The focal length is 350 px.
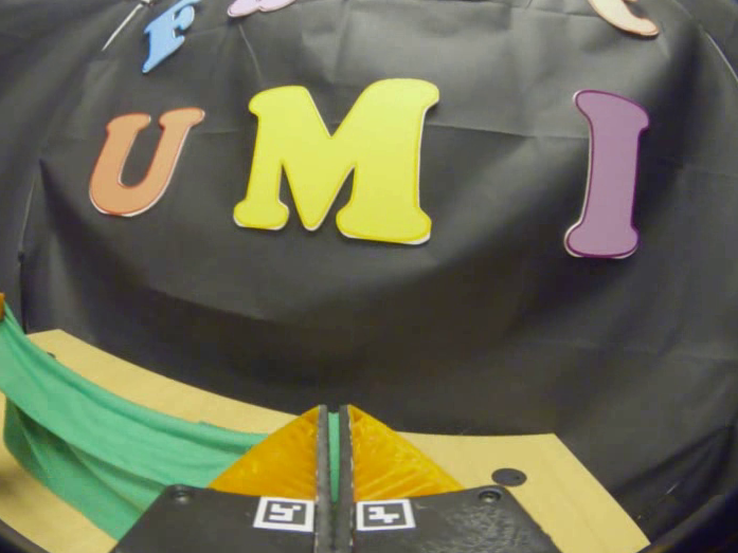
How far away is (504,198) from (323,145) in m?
0.309

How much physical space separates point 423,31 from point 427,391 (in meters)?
0.750

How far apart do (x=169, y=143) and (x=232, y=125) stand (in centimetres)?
16.3

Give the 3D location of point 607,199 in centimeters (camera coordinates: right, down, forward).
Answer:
(37.5, -12.7, 41.3)

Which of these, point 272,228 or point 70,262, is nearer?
point 272,228

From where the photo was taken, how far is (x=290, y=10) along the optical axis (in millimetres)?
520

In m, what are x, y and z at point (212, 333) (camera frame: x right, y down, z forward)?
(-0.295, 0.128, 0.583)

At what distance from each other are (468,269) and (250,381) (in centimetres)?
46.0

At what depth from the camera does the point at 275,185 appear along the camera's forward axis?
0.546 metres

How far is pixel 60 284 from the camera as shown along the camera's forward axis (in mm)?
620

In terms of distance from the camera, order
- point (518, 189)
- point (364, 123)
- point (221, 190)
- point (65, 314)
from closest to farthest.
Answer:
point (518, 189) < point (364, 123) < point (221, 190) < point (65, 314)

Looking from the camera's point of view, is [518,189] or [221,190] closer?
[518,189]

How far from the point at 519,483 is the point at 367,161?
2.025ft

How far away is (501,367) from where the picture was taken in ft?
1.665

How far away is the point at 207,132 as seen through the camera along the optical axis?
0.574 m

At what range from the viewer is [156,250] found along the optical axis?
578mm

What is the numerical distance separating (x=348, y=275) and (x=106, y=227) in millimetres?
575

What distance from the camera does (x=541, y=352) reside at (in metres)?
0.488

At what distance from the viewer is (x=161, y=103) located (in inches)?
23.36

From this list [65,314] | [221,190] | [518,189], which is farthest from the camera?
[65,314]

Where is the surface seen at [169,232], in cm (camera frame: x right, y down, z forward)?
(-39.1, -9.6, 57.5)

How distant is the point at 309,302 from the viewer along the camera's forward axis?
542mm
